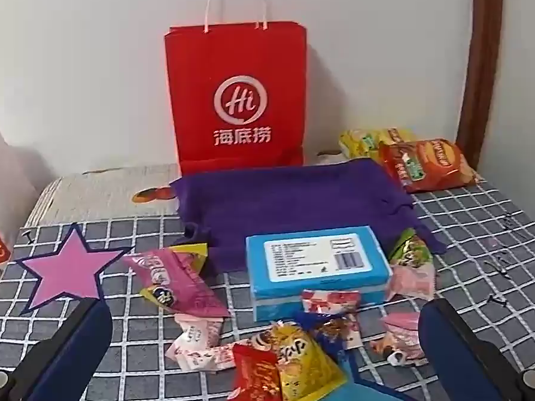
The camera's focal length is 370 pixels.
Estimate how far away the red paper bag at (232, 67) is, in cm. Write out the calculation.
Physical span ~ 22.3 cm
Edges: (167, 73), (306, 61)
Span in the image = sqrt((306 - 167)**2 + (73 - 61)**2) = 140 px
Distance from the camera = focal length * physical span / span in the image = 370 * 22.3 / 140 = 58.9 cm
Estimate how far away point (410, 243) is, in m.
0.441
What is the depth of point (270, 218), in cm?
56.4
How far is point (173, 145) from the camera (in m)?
0.723
